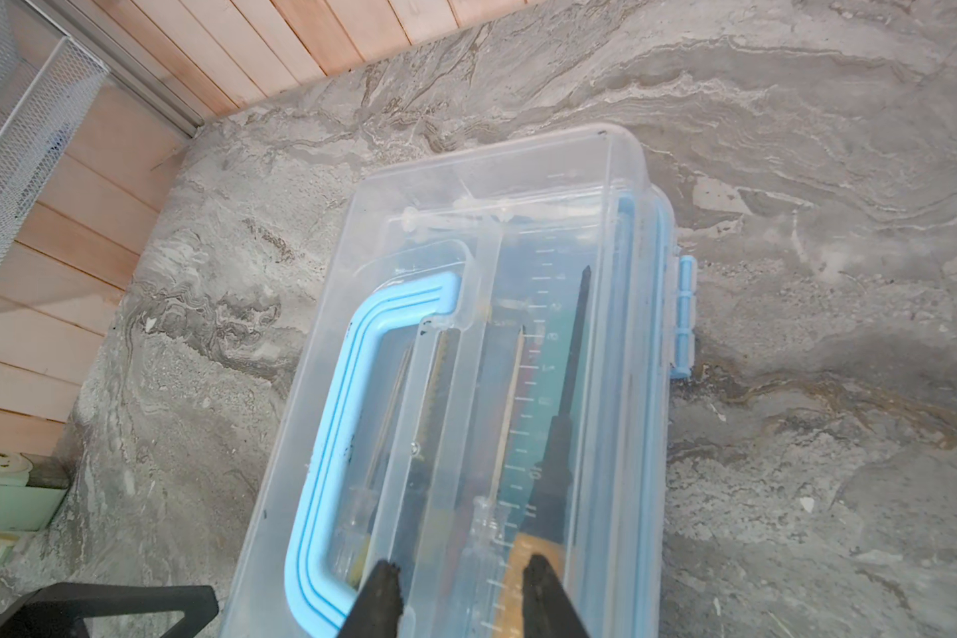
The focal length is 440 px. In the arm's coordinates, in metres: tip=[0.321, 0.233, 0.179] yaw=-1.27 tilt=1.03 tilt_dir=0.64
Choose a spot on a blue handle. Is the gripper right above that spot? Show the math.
Blue handle: pixel (401, 305)
Going straight down, the gripper lands at: (605, 574)
Gap right in the picture ≈ -0.039 m
Gap up in the picture ≈ 0.091 m
Picture right, in the arm's axes = (cos(yaw), sin(yaw)) = (cos(-1.27), sin(-1.27)) = (0.296, -0.955)
Picture up, in the arm's axes = (-sin(yaw), cos(yaw)) = (0.955, 0.296)
Move = gap right × picture right + gap up × picture up = -0.039 × (0.296, -0.955) + 0.091 × (0.955, 0.296) = (0.075, 0.064) m
Goal = tip + move = (0.321, 0.233) + (0.075, 0.064) = (0.396, 0.297) m
Distance to move = √(0.075² + 0.064²) = 0.099 m
Lined up (within 0.02 m)? 0.099 ≥ 0.02, so no
